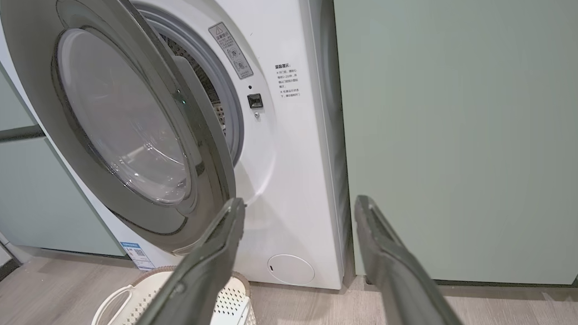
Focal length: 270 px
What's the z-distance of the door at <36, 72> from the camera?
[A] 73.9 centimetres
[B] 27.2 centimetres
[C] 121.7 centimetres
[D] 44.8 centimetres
[D] 44.8 centimetres

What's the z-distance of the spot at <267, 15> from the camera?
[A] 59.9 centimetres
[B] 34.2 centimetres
[B] 34.2 centimetres

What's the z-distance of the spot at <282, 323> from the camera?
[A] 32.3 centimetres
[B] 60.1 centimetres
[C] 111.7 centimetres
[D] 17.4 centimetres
[B] 60.1 centimetres

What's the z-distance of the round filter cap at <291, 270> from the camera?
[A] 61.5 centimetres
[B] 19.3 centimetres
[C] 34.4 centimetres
[A] 61.5 centimetres

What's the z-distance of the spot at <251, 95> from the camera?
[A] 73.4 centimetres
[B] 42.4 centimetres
[B] 42.4 centimetres

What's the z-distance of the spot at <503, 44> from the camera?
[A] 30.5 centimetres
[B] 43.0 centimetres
[A] 30.5 centimetres

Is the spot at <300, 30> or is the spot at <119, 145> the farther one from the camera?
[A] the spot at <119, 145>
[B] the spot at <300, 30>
[A] the spot at <119, 145>

